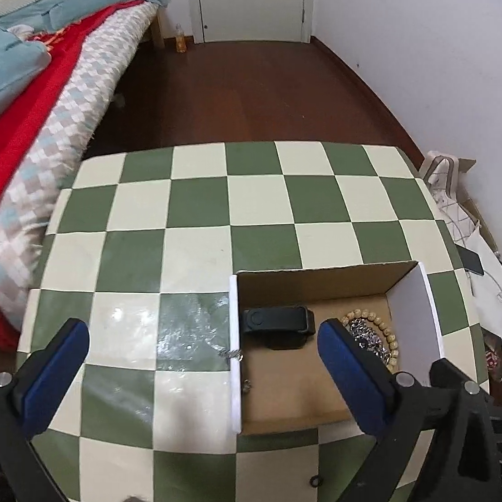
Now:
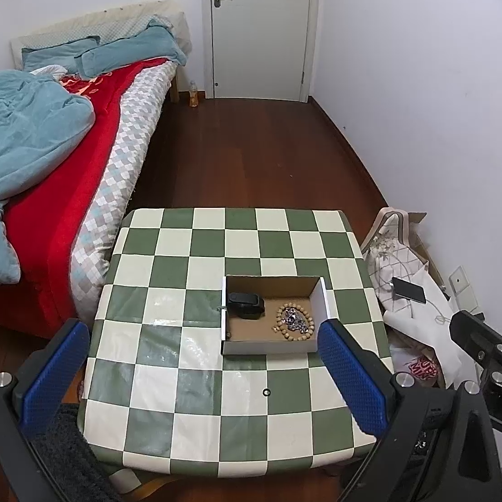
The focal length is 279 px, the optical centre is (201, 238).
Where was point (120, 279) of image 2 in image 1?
[52, 279]
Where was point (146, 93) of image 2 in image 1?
[117, 30]
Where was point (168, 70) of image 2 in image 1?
[146, 9]
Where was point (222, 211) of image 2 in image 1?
[220, 147]
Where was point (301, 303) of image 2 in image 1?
[375, 309]
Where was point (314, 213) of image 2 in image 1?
[364, 149]
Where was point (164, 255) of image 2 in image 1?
[123, 229]
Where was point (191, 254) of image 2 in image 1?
[169, 224]
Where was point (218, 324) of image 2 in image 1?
[223, 368]
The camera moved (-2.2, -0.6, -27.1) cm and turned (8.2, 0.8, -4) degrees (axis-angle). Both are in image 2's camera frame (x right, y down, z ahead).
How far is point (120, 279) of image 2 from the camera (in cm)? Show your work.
In image 1: (52, 279)
Lens distortion: too large to triangulate
Depth by eye ≈ 56.2 cm
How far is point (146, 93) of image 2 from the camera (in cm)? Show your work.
In image 1: (117, 30)
Lens distortion: too large to triangulate
Depth by eye ≈ 121.7 cm
